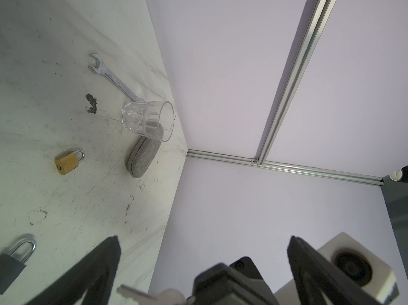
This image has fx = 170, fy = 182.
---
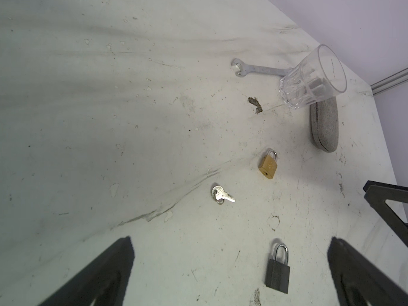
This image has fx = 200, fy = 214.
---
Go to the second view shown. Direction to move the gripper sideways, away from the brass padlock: left.
